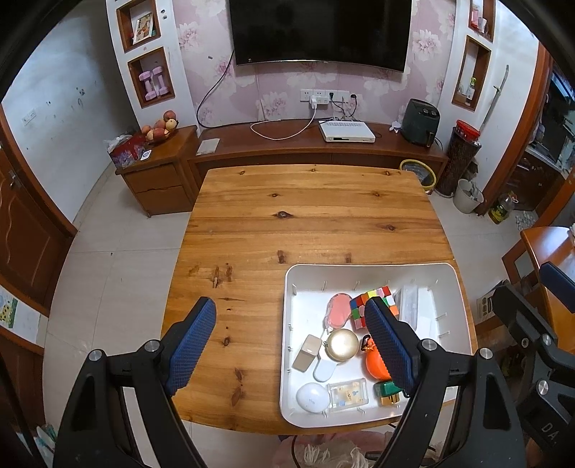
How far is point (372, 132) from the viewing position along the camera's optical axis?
4.195 feet

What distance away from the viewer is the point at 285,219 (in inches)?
19.40

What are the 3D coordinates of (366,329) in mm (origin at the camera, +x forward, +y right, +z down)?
(347, 137, 155)

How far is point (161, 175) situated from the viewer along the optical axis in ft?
3.606

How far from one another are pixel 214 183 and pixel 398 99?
56.43 inches

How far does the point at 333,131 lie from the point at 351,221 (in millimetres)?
936

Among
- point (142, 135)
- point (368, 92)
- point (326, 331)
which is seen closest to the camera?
point (326, 331)

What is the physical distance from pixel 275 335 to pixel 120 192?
80.76 inches

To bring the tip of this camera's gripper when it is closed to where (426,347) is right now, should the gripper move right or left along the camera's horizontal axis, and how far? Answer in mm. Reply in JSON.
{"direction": "right", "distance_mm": 52}

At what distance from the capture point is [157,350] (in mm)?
67

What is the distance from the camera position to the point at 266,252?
1.460 feet

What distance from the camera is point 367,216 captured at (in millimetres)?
496

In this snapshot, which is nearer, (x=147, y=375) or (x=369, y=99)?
(x=147, y=375)

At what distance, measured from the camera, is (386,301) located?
1.056ft

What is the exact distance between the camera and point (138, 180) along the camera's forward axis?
1.098 meters

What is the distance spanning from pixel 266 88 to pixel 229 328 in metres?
1.392

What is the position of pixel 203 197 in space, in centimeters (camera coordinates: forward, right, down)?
(54.3, -22.4, -11.4)

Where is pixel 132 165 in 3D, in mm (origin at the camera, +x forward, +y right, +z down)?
(996, -912, -441)

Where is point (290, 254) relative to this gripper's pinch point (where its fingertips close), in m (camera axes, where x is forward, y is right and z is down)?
(0.311, 0.004, -0.007)

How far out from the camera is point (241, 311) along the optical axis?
0.376 meters

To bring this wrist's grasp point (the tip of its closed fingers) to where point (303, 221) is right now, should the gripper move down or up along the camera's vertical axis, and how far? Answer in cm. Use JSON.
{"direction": "up", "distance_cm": 7.8}

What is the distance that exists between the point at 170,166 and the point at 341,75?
1.186 metres

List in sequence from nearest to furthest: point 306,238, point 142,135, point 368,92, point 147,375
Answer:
point 147,375 → point 306,238 → point 142,135 → point 368,92

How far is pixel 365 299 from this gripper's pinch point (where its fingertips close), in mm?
232

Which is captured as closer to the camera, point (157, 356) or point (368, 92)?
point (157, 356)

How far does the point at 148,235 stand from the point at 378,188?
140.0cm

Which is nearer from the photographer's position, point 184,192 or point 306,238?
point 306,238
